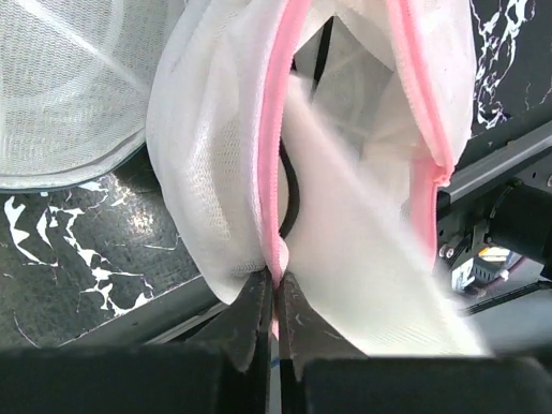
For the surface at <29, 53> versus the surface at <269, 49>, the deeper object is the surface at <29, 53>.
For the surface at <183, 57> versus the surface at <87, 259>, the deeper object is the surface at <87, 259>.
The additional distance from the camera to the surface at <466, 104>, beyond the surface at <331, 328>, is 9 centimeters.
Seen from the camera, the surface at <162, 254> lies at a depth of 23 centimeters.
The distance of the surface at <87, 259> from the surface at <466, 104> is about 20 centimeters.
